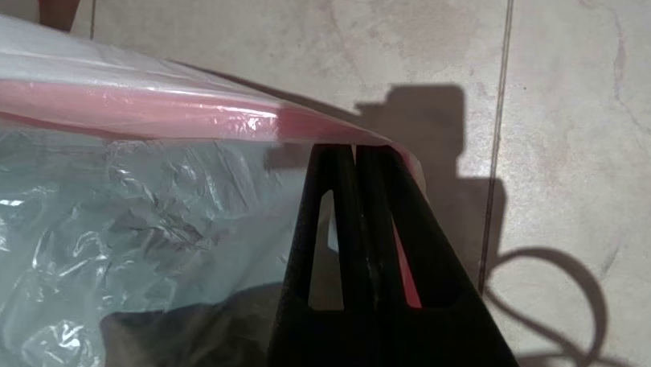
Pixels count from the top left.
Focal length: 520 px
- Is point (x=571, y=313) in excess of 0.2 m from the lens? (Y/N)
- Y
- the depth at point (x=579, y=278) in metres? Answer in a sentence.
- The distance from the camera to point (x=579, y=278) is 0.328 m.
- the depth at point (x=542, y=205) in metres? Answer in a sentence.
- The z-distance from the camera to point (x=542, y=205) is 0.332 m.
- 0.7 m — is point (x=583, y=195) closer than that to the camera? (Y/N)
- Y
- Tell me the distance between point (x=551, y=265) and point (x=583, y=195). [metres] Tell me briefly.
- Straight-line distance, point (x=551, y=265) to point (x=583, y=195): 0.048 m.
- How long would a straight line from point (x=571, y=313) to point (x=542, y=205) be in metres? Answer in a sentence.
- The vector from point (x=571, y=313) to point (x=542, y=205) has a length of 0.070 m.
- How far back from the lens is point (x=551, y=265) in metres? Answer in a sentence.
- Looking through the camera, point (x=551, y=265) is about 0.332 m away.
